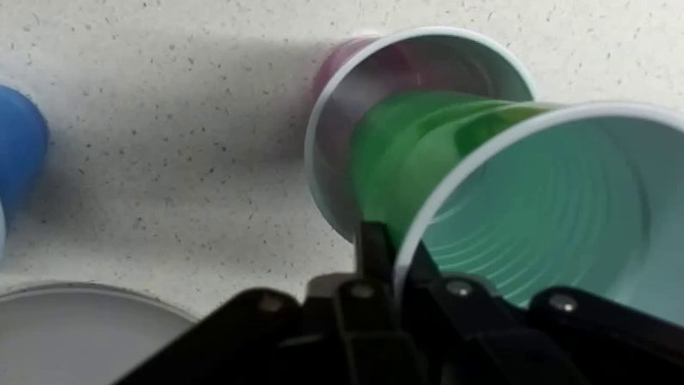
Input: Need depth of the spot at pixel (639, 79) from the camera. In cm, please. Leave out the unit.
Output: 37.7
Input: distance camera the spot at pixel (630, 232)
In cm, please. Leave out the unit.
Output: 19.5
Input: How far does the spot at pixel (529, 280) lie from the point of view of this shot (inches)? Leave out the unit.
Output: 8.6
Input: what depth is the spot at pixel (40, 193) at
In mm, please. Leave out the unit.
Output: 345
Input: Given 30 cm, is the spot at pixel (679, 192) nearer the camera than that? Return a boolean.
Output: True
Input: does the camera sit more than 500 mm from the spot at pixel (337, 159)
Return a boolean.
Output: False
